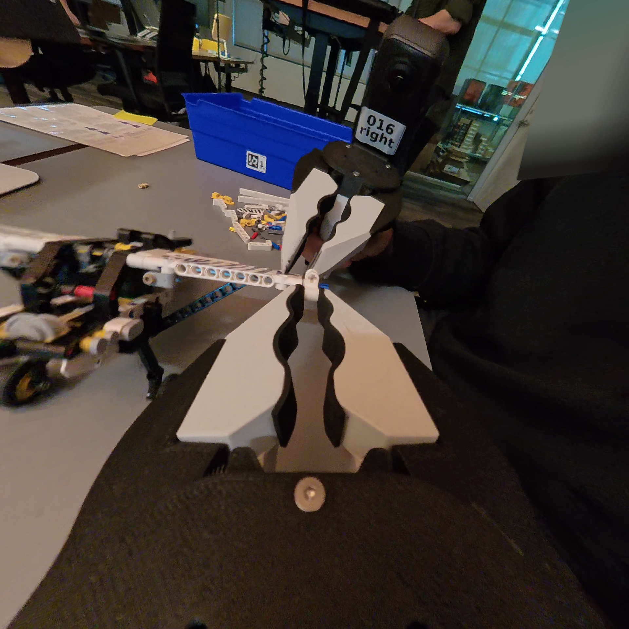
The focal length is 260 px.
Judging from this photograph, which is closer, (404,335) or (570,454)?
(570,454)

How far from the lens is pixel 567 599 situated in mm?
41

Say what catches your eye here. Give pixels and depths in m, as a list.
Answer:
- grey table [102, 190]: 0.374 m
- brick-built vehicle model [68, 306]: 0.131 m
- small white connector [311, 282]: 0.145 m
- blue bin [258, 136]: 0.474 m

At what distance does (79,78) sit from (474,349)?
316.1cm

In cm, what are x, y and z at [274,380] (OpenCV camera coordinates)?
(-1.2, 2.0, 7.9)

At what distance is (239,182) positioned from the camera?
1.648 ft

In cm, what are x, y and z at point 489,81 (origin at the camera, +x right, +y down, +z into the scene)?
(292.7, -390.9, 441.9)

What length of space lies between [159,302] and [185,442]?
0.127 metres

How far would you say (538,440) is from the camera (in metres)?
0.225

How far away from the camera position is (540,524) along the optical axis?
0.214m

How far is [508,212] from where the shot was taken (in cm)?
35.0

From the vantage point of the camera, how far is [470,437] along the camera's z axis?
64 millimetres

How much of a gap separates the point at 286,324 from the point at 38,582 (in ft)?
0.541

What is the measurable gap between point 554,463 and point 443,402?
232 millimetres

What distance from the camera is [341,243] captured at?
176 millimetres

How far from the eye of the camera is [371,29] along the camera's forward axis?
124.6cm

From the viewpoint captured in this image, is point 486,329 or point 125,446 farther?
point 486,329

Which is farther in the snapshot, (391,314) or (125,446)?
(391,314)
